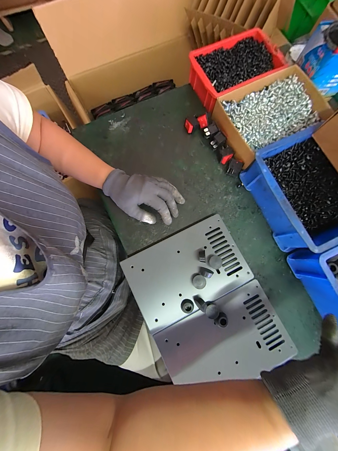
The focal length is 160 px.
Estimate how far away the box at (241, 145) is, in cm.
37.6
